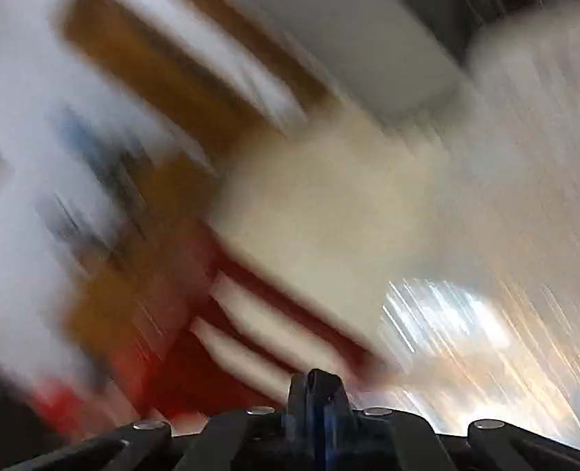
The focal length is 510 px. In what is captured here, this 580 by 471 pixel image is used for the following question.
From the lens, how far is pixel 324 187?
241.2cm

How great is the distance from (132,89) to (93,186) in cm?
75.6

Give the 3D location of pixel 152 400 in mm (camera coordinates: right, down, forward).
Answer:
(-194, 229, 680)

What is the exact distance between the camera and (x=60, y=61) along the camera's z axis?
3.439 metres

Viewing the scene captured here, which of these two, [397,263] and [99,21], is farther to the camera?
[99,21]

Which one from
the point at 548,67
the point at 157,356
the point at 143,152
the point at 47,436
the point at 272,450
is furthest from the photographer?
the point at 143,152

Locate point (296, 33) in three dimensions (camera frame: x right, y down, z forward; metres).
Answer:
(0.018, -0.785, 1.899)

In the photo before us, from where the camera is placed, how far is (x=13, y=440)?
2902 mm

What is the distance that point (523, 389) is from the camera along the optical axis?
0.259 m

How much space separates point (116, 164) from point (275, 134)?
1.189 meters

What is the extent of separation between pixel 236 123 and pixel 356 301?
7.668 ft

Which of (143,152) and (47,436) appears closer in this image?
(47,436)

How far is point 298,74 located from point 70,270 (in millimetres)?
2049

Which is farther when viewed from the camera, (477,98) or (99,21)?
(99,21)

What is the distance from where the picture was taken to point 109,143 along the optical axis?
362.3 centimetres

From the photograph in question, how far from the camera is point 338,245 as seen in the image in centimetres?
200.3

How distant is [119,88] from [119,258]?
4.077ft

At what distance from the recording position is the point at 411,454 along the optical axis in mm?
76

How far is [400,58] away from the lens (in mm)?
1823

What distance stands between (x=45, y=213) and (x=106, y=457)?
147.53 inches

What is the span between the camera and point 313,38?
6.204ft

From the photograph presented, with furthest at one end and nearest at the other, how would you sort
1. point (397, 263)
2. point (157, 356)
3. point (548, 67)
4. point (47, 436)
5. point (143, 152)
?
point (143, 152), point (47, 436), point (397, 263), point (157, 356), point (548, 67)

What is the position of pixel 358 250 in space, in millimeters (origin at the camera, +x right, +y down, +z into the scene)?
(251, 55, 1874)
